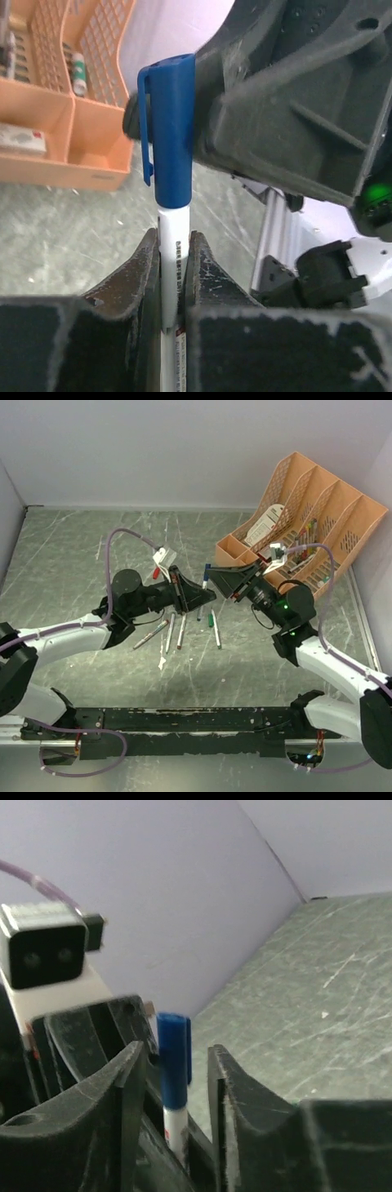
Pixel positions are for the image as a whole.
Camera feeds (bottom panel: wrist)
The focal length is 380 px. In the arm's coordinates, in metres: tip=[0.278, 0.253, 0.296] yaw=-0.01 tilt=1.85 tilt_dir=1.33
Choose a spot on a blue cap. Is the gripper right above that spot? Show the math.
Blue cap: pixel (173, 1059)
Where the gripper would land: (176, 1052)
Gap right in the picture ≈ -0.002 m
Gap up in the picture ≈ -0.002 m
Picture right, in the arm's axes = (cos(yaw), sin(yaw)) = (cos(-0.01), sin(-0.01)) = (1.000, -0.010)
Picture up, in the arm's axes = (-sin(yaw), cos(yaw)) = (0.010, 1.000)
Move = gap right × picture right + gap up × picture up = -0.002 × (1.000, -0.010) + (-0.002) × (0.010, 1.000) = (-0.002, -0.002) m
New position = tip + move = (0.278, 0.253) + (-0.002, -0.002) = (0.276, 0.251) m
Distance to move = √((-0.002)² + (-0.002)²) = 0.003 m
Lined up (within 0.02 m)? 0.003 < 0.02, so yes
